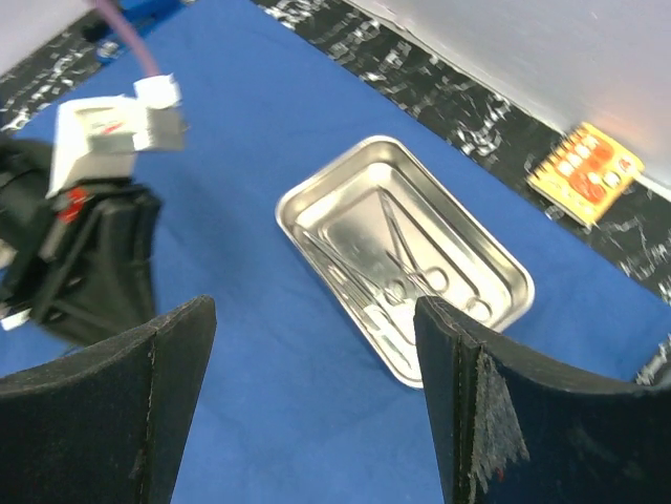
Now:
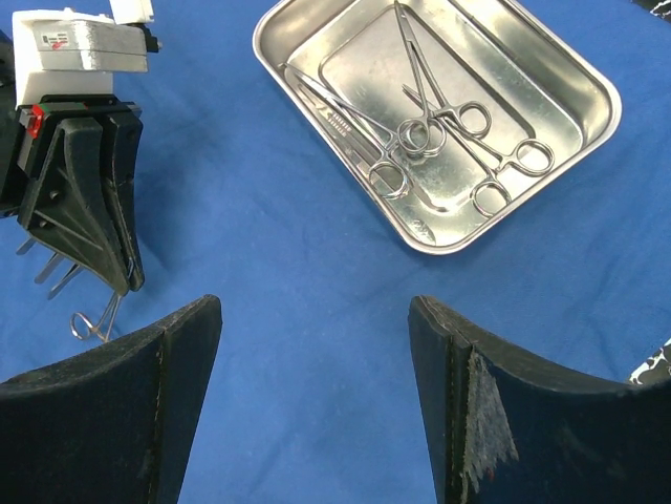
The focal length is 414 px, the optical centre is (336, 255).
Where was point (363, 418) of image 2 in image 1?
out of view
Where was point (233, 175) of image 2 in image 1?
[251, 310]
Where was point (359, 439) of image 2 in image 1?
out of view
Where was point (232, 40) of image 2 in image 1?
[251, 199]
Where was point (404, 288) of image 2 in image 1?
[390, 407]
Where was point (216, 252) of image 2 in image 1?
[236, 374]
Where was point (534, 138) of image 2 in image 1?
[478, 296]
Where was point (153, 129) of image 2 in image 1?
[181, 265]
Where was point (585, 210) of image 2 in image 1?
hidden
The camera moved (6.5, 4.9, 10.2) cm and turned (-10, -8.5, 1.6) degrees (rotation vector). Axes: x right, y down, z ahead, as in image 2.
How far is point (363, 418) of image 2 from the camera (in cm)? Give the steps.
Match in image 1: out of view, so can't triangulate
Estimated depth ≈ 29.0 cm
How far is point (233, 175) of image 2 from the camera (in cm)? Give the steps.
Match in image 1: (251, 310)
Lens distortion: small
With the camera's turn undone = (251, 310) rotated by (10, 8.5, -1.6) degrees = (315, 238)
Shift in x = 315 - 233 = 82 px
Pixels from centre = 315 - 336 = -21 px
Depth = (focal length × move right - pixels from centre × move ahead) / shift = (414 × 6.5 - (-21) × 10.2) / 82 = (2691 - (-214.2)) / 82 = 2905.2 / 82 = 35.4 cm
